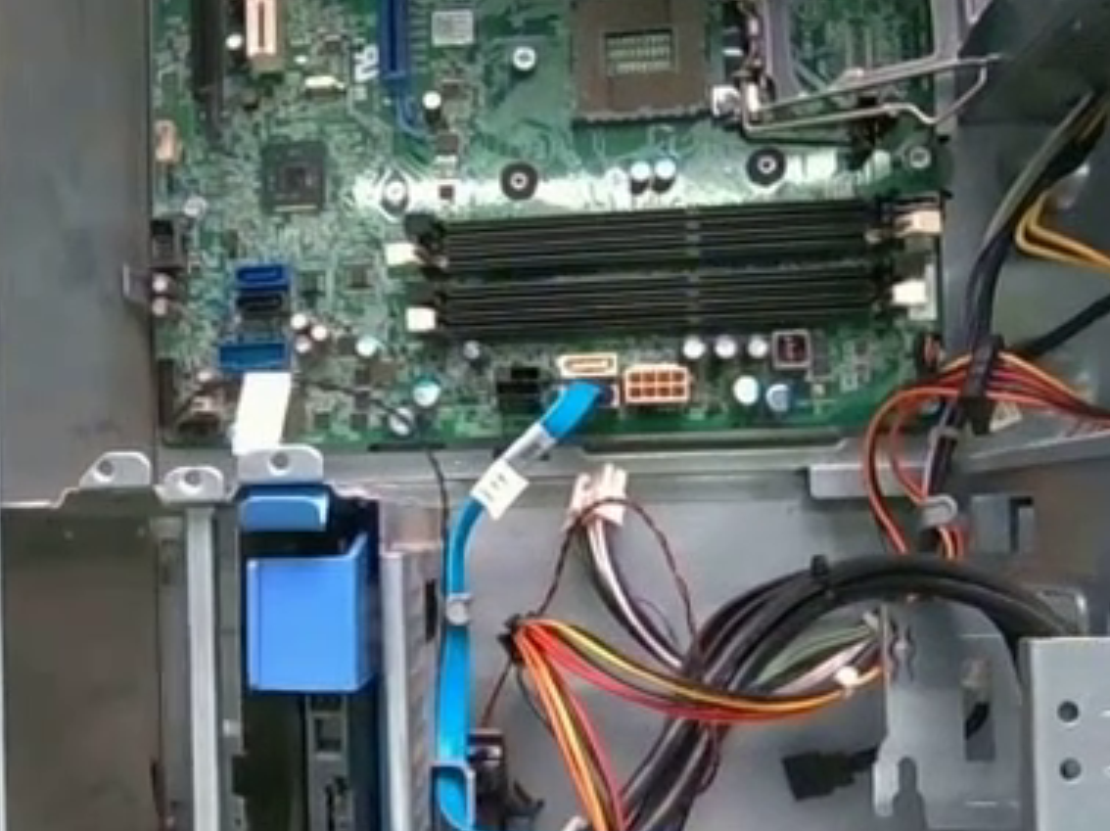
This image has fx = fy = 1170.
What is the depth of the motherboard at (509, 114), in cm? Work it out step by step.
True span ≈ 24.3 cm
Edge pixels: (154, 114), (941, 114)
Span in the image = 941 - 154 = 787 px
Distance = focal length · true span / span in the image = 1170 · 24.3 / 787 = 36.1 cm
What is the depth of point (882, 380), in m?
0.346
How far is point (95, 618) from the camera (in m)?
0.336
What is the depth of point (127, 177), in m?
0.367
